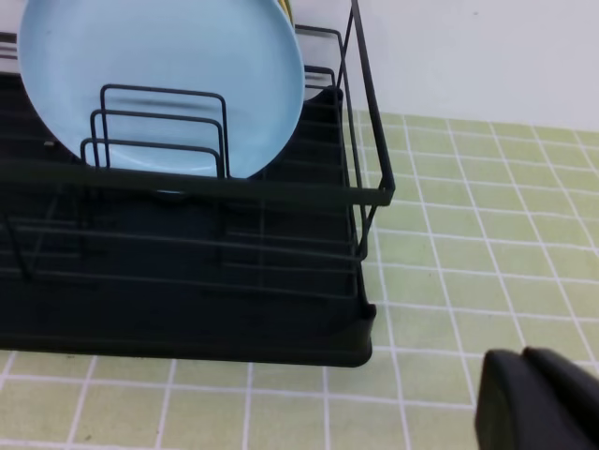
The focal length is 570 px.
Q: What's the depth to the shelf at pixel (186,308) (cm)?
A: 36 cm
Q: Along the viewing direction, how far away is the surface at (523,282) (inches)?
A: 17 in
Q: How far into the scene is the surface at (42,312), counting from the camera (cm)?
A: 35 cm
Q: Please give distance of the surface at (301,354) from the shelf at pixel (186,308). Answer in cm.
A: 8 cm
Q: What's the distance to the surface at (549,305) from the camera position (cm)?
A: 42 cm
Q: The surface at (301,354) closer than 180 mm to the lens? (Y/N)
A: N
